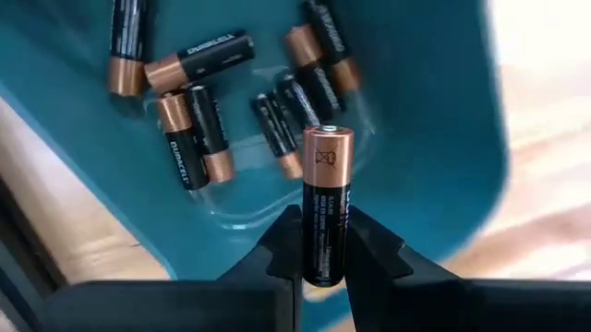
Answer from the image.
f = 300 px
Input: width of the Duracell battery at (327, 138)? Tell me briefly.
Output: Around 1.3 centimeters, I'd say.
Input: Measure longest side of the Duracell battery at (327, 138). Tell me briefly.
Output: 4.7 centimeters or so.
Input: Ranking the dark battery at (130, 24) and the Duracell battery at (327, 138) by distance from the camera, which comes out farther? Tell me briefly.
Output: Probably the dark battery.
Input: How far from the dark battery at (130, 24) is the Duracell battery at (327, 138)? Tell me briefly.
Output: 10.7 centimeters or so.
